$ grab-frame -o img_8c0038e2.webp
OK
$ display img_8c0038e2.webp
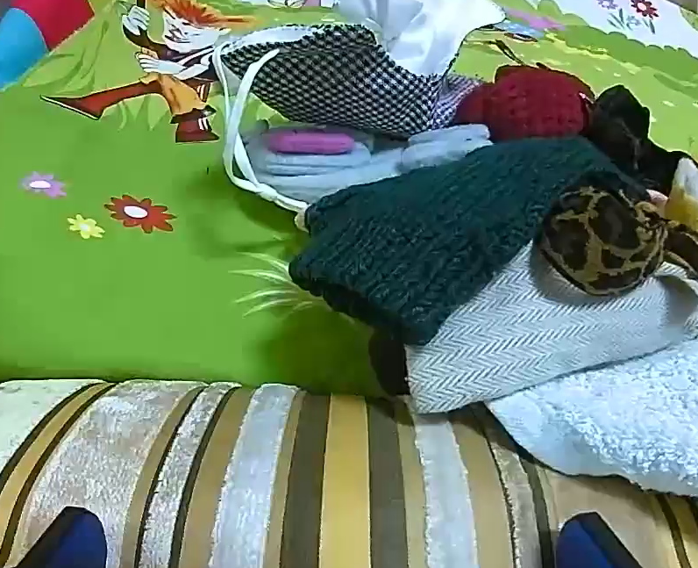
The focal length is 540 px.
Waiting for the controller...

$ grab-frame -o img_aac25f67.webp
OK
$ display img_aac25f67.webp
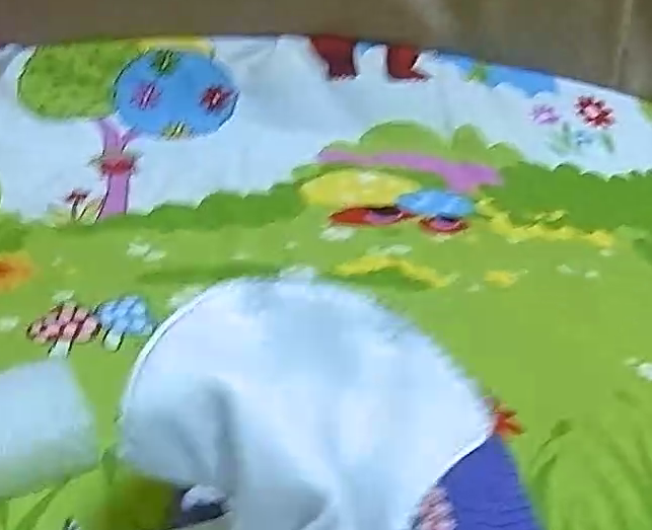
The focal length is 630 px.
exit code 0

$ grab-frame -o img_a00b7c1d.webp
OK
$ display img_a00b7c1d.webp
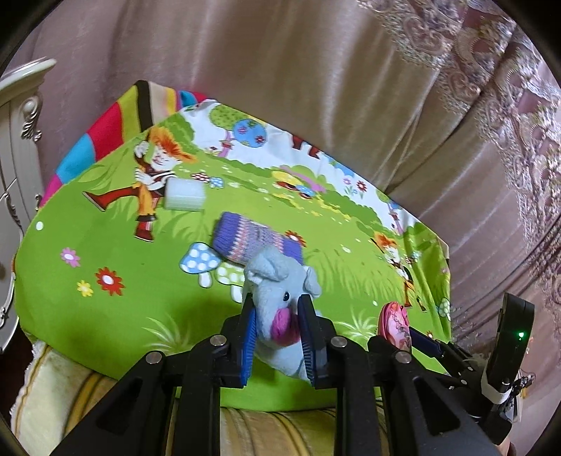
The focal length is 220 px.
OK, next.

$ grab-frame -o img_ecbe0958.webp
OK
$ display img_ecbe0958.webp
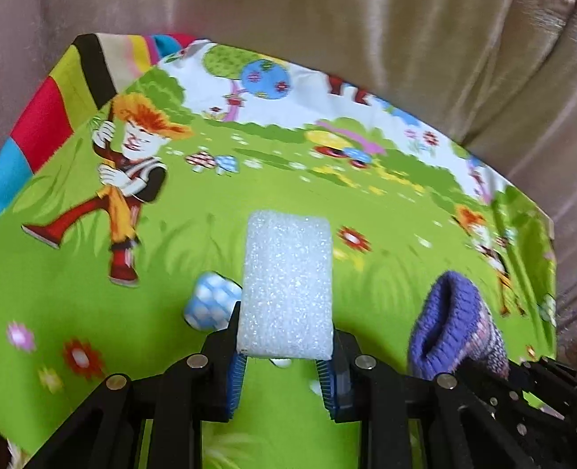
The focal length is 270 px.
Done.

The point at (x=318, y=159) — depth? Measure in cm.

39.2

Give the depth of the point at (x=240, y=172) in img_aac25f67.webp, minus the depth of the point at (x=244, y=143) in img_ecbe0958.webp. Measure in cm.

8.7

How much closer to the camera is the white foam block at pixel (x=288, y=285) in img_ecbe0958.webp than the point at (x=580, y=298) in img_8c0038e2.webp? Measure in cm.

5.9

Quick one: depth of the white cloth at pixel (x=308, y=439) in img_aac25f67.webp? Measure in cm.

13.6

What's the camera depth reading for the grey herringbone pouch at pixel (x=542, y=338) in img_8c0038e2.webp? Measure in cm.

13.6

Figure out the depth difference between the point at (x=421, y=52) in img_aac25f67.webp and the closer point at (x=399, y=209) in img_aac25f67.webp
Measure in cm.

11.6

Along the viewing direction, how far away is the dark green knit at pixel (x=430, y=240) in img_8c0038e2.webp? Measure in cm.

14.2

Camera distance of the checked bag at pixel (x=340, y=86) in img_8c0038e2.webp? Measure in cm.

23.0

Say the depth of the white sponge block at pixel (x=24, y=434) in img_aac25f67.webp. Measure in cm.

20.2

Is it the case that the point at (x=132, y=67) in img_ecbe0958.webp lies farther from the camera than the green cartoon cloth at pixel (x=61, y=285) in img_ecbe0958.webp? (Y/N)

Y

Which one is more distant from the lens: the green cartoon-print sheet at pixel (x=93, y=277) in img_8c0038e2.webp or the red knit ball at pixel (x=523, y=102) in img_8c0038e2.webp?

red knit ball

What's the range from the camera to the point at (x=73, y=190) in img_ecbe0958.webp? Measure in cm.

20.1

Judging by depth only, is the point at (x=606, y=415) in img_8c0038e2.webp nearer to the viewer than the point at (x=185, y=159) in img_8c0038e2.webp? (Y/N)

Y

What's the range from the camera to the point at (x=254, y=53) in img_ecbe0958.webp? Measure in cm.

43.8

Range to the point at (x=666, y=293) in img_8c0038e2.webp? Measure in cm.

14.4

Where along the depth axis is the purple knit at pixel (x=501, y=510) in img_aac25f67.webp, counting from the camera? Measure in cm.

20.3

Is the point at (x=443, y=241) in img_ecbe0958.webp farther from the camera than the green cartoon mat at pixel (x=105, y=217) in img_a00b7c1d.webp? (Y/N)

Y

